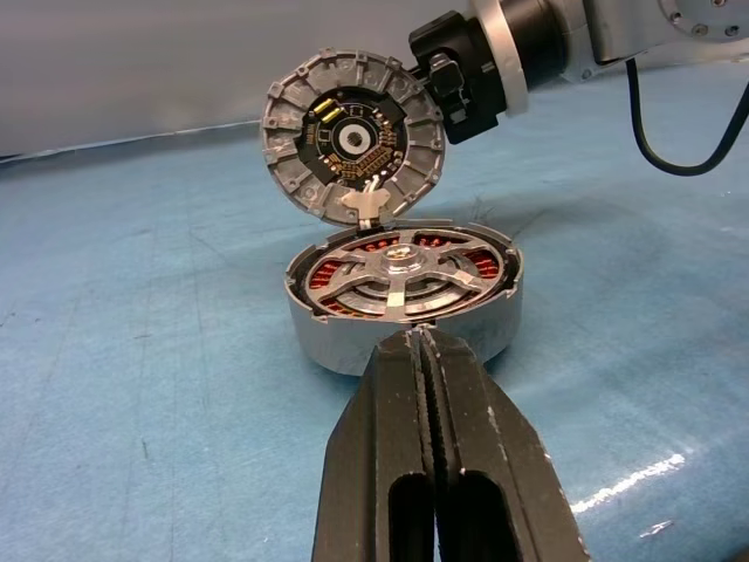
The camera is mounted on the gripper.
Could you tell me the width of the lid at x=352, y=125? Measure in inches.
3.3 in.

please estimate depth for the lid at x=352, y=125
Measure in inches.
8.8 in.

